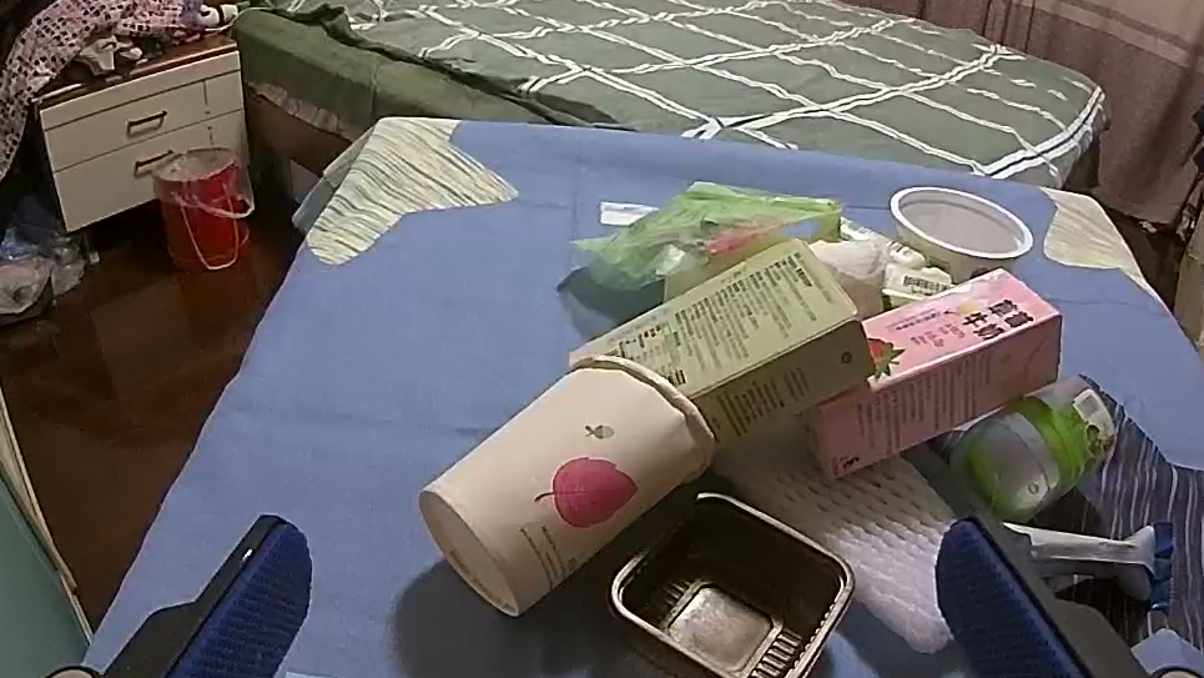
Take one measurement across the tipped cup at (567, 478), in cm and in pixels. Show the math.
True size: about 5.6 cm
Opposite edges: (517, 414), (613, 537)
Size in the image = sqrt((613 - 517)^2 + (537 - 414)^2) = 156 px
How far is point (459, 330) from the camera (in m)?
0.409
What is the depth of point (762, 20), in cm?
206.5
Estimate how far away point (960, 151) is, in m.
1.253
